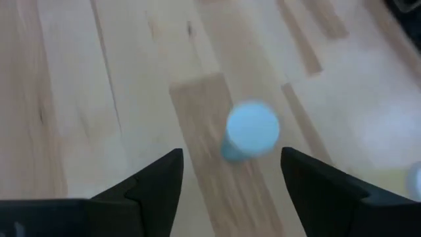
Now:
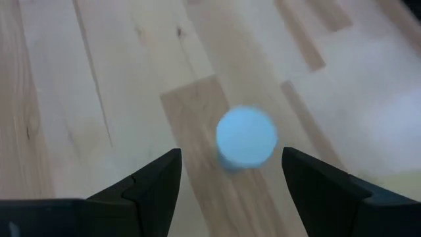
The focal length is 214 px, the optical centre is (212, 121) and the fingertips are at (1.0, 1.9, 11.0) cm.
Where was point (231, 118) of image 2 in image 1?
[240, 112]
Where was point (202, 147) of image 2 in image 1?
[206, 139]
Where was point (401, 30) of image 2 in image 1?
[391, 43]
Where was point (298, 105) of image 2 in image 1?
[297, 106]
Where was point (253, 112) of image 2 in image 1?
[261, 108]
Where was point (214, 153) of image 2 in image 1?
[217, 145]
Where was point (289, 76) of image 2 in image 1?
[289, 78]
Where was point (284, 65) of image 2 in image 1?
[285, 68]
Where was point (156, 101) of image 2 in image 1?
[165, 94]
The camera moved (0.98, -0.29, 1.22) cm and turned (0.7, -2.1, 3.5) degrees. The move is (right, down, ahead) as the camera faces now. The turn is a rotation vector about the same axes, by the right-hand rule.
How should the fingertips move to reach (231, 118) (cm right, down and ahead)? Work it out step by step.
Match in image 1: (240, 112)
Lens distortion: small
Corrected for the turn = (240, 112) rotated by (-0.7, 2.1, -3.5) degrees = (247, 113)
Parallax in x = 247 - 231 = 16 px
Pixels from centre = 247 - 212 = 35 px
Depth = (focal length * move right - pixels from centre * move ahead) / parallax = (214 * 0.98 - 35 * 1.22) / 16 = (209.72 - 42.7) / 16 = 167.02 / 16 = 10.4 cm
Right of the camera = (x - centre x) * depth / focal length = (231 - 212) * 10.4 / 214 = 0.9 cm
Down from the camera = (y - centre y) * depth / focal length = (118 - 121) * 10.4 / 214 = -0.1 cm
From the fingertips = (right, down, depth) - fingertips = (0.9, -0.1, 10.4) - (1.0, 1.9, 11.0) = (-0.1, -2.0, -0.6) cm
Between the fingers? no
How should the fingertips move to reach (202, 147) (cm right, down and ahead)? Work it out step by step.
Match in image 1: (206, 139)
Lens distortion: small
Corrected for the turn = (206, 139) rotated by (-0.7, 2.1, -3.5) degrees = (215, 142)
Parallax in x = 215 - 202 = 13 px
Pixels from centre = 215 - 212 = 3 px
Depth = (focal length * move right - pixels from centre * move ahead) / parallax = (214 * 0.98 - 3 * 1.22) / 13 = (209.72 - 3.66) / 13 = 206.06 / 13 = 15.9 cm
Right of the camera = (x - centre x) * depth / focal length = (202 - 212) * 15.9 / 214 = -0.7 cm
Down from the camera = (y - centre y) * depth / focal length = (147 - 121) * 15.9 / 214 = 1.9 cm
From the fingertips = (right, down, depth) - fingertips = (-0.7, 1.9, 15.9) - (1.0, 1.9, 11.0) = (-1.7, 0.0, 4.9) cm
Between the fingers? no
